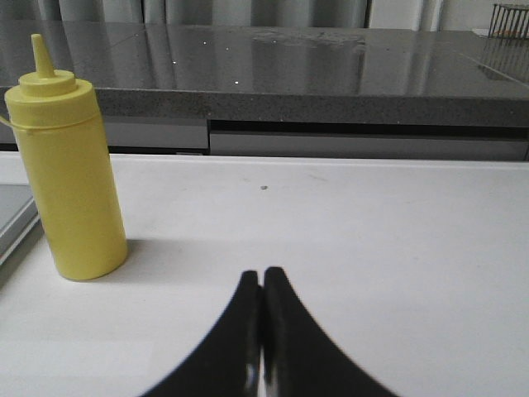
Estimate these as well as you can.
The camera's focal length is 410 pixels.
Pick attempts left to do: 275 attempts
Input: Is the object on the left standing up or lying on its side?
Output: Standing up
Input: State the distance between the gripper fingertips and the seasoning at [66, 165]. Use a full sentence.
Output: The distance separating the seasoning at [66, 165] from the fingertips is 0.244 m.
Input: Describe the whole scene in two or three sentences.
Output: A yellow squeeze bottle with a pointed nozzle stands at the left of a mostly empty white surface. Behind it is a dark, shiny countertop. The black tip of a gripper reaches in from the bottom of the photo.
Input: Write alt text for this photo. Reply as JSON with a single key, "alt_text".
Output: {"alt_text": "A yellow squeeze bottle on a white surface, with a dark countertop behind it and a black gripper tip in the foreground."}
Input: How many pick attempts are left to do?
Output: 275 attempts
